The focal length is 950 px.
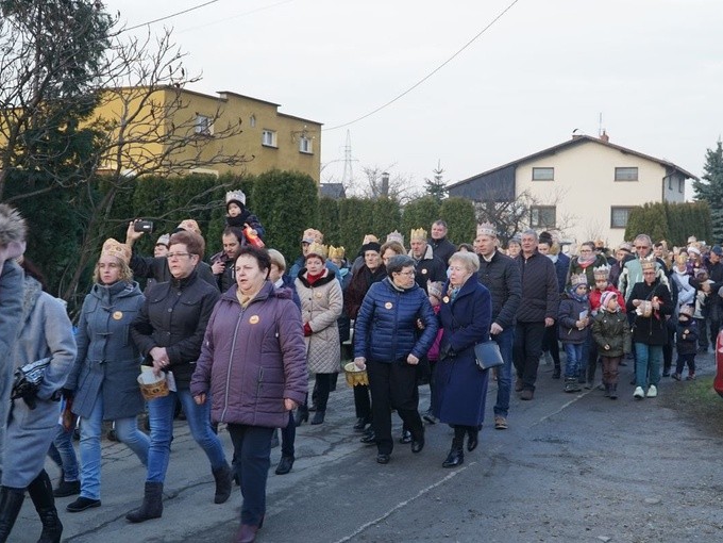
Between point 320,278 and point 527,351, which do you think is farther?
point 527,351

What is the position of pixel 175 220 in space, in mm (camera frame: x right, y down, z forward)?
(-3031, -825, 15611)

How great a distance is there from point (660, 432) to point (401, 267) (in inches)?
147

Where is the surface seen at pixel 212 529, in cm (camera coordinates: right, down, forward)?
(-102, 177, 655)

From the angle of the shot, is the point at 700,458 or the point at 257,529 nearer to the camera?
the point at 257,529

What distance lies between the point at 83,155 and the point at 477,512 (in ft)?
20.4

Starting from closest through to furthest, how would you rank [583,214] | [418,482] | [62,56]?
[418,482] → [62,56] → [583,214]

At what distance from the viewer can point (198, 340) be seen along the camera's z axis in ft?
22.5

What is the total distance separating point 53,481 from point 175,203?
9.94 meters

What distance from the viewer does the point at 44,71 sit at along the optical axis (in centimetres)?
951

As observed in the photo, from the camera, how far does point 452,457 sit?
851 centimetres

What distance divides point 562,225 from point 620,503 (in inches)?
2202

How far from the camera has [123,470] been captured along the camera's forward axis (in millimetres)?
8249

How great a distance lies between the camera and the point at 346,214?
2983 centimetres

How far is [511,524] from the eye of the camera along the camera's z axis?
668cm

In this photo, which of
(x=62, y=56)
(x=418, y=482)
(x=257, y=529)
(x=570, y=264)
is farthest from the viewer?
(x=570, y=264)

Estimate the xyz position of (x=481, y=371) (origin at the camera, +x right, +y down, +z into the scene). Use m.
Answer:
(1.11, 0.92, 8.82)

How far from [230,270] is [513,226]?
3127 centimetres

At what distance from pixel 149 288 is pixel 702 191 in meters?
55.6

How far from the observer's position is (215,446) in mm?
7067

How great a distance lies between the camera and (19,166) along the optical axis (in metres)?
9.94

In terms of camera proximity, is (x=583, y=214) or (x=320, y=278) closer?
(x=320, y=278)

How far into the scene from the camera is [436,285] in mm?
10289
